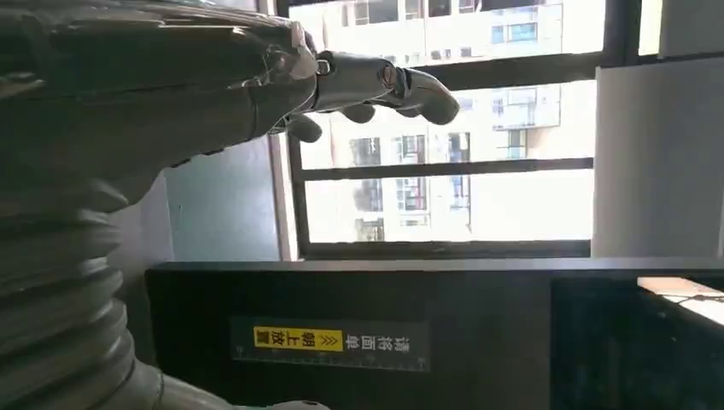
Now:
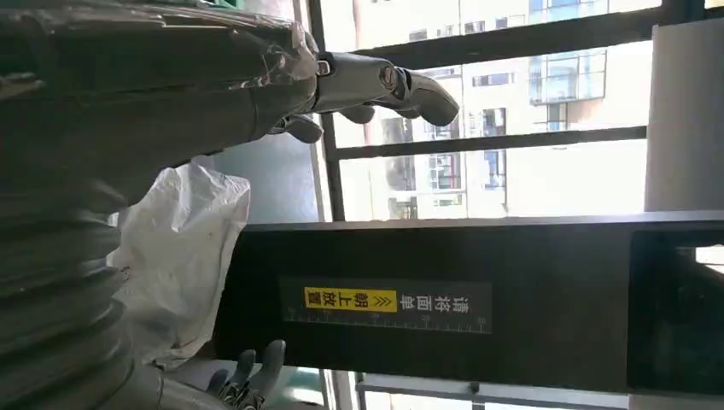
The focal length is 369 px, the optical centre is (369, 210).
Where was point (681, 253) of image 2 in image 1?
[593, 299]
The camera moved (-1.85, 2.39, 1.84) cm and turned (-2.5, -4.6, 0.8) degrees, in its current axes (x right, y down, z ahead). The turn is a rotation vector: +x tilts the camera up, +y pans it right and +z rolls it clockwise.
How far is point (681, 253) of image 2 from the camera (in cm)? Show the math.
Same point in image 1: (593, 299)
Lens distortion: small
Without the rotation = (593, 299) rotated by (2.5, 4.6, -0.8) degrees = (634, 283)
Shift in x = 634 − 681 = -47 px
Pixels from centre = 634 − 369 = 265 px
Depth = (focal length × move right − pixels from centre × move ahead) / shift = (369 × (-1.85) − 265 × 1.84) / (-47) = (-682.65 − 487.6) / (-47) = -1170.25 / (-47) = 24.9 cm
